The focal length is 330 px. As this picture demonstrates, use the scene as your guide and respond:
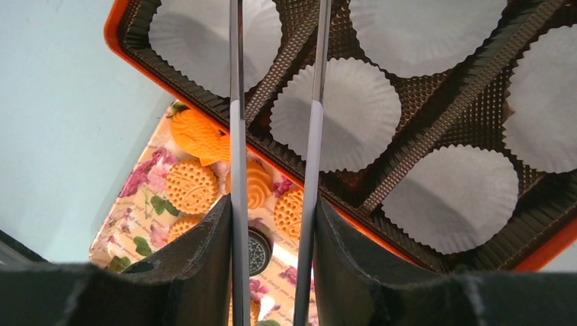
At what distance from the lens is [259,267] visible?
287 millimetres

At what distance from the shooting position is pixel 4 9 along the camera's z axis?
0.879ft

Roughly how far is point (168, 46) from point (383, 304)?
0.815 ft

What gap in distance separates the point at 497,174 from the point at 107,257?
355mm

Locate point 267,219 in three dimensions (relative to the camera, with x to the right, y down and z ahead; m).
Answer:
(-0.019, 0.050, 0.288)

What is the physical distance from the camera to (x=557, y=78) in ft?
0.697

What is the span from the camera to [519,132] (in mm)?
223

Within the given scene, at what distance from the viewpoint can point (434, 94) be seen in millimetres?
232

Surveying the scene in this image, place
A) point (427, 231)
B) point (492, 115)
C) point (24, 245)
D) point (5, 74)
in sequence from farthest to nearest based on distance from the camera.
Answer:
1. point (24, 245)
2. point (5, 74)
3. point (427, 231)
4. point (492, 115)

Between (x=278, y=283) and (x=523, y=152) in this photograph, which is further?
(x=278, y=283)

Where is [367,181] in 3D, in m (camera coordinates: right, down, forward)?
(0.057, 0.014, 0.240)

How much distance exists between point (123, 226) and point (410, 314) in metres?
0.323

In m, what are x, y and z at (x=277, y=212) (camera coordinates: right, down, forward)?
(-0.009, 0.041, 0.274)

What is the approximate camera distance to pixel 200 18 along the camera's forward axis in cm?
24.4

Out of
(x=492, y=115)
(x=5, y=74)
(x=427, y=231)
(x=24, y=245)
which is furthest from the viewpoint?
(x=24, y=245)

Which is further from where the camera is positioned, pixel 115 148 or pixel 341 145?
pixel 115 148

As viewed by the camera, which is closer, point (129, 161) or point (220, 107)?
point (220, 107)

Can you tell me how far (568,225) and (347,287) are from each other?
21.7cm

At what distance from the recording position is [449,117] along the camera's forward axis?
209mm

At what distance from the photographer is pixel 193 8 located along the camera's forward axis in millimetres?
242

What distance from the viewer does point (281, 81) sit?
219 mm

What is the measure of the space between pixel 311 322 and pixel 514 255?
0.580 feet

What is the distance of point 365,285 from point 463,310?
0.080 feet
